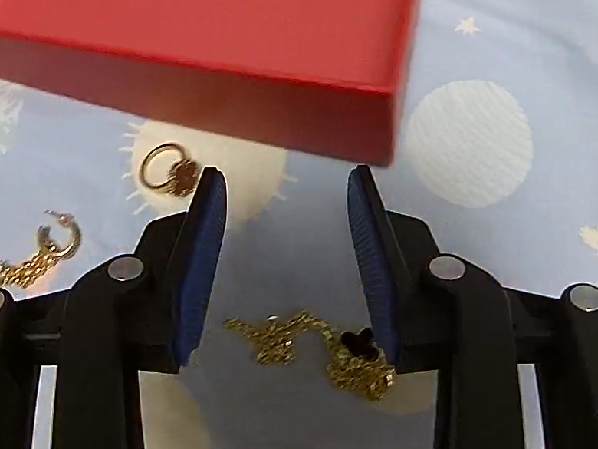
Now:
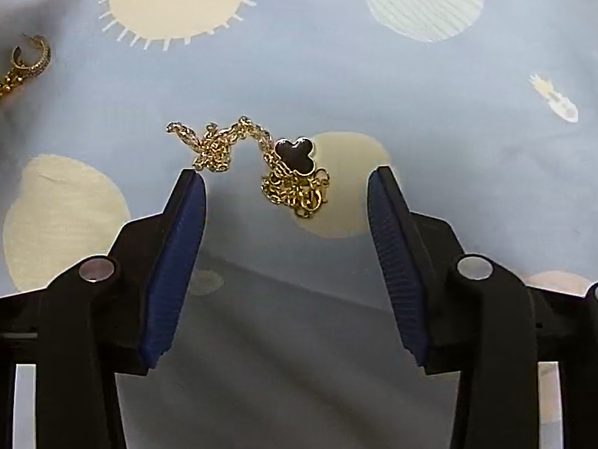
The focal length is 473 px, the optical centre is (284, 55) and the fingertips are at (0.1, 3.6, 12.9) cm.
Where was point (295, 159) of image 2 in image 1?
[359, 347]
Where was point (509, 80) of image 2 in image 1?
[560, 237]
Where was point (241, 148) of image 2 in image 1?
[304, 341]
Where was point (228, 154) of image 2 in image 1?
[292, 348]
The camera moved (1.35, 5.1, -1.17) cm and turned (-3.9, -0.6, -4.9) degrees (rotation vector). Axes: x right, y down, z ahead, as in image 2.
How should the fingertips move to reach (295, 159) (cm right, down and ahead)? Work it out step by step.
In image 1: (359, 347)
Lens distortion: too large to triangulate
Estimated depth ~ 14.0 cm
Right of the camera = (x - centre x) * depth / focal length = (295 - 284) * 14.0 / 473 = 0.3 cm
Down from the camera = (y - centre y) * depth / focal length = (159 - 55) * 14.0 / 473 = 3.1 cm
Offset = (right, down, depth) - fingertips = (0.3, 3.1, 14.0) - (0.1, 3.6, 12.9) = (0.2, -0.5, 1.1) cm
Is that point where the fingertips would close? maybe
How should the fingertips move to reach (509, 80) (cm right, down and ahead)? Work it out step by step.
In image 1: (560, 237)
Lens distortion: too large to triangulate
Estimated depth ~ 14.2 cm
Right of the camera ~ 7.4 cm
Down from the camera ~ 0.8 cm
Offset = (right, down, depth) - fingertips = (7.4, 0.8, 14.2) - (0.1, 3.6, 12.9) = (7.3, -2.8, 1.3) cm
Is that point where the fingertips would close? no
